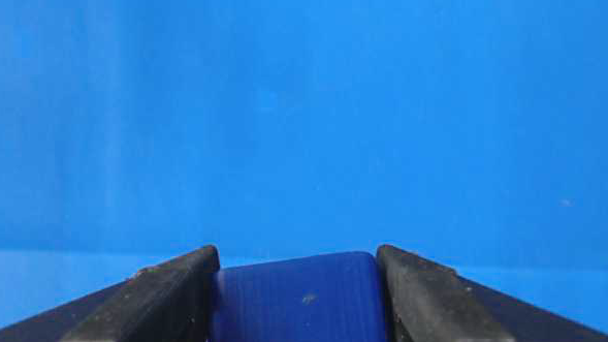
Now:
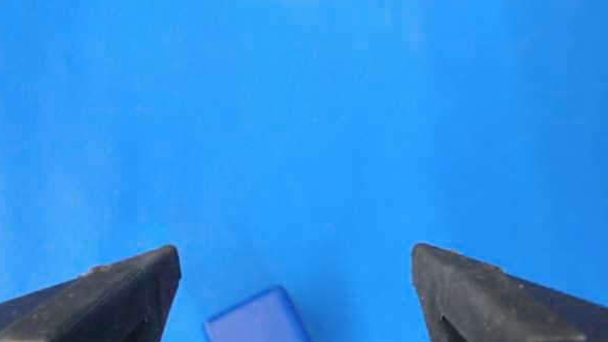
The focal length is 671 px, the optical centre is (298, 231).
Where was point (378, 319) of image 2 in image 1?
[453, 196]
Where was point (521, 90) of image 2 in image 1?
[606, 3]
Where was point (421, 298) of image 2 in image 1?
on the gripper
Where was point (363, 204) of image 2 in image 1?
[451, 91]
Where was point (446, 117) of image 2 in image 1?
[534, 20]
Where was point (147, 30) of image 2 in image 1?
out of view
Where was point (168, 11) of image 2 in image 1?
out of view
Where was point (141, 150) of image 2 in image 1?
[256, 20]
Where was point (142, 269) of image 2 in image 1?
on the gripper
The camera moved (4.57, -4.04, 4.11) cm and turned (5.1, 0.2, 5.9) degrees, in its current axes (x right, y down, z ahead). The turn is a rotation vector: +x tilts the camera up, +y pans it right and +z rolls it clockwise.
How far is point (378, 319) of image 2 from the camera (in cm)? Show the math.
In image 1: (453, 196)
Lens distortion: small
With the camera's turn undone = (453, 196) rotated by (-5.1, -0.2, -5.9) degrees = (449, 240)
Parallax in y = 240 - 319 = -79 px
Pixels from centre = 240 - 231 = 9 px
Depth = (focal length × move down - pixels from centre × move ahead) / parallax = (671 × (-4.04) - 9 × 4.11) / (-79) = (-2710.84 - 36.99) / (-79) = -2747.83 / (-79) = 34.8 cm
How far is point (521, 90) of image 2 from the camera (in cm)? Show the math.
In image 1: (606, 3)
Lens distortion: small
With the camera's turn undone = (606, 3) rotated by (-5.1, -0.2, -5.9) degrees = (573, 39)
Parallax in x = 573 - 521 = 52 px
Pixels from centre = 573 - 298 = 275 px
Depth = (focal length × move right - pixels from centre × move ahead) / parallax = (671 × 4.57 - 275 × 4.11) / 52 = (3066.47 - 1130.25) / 52 = 1936.22 / 52 = 37.2 cm
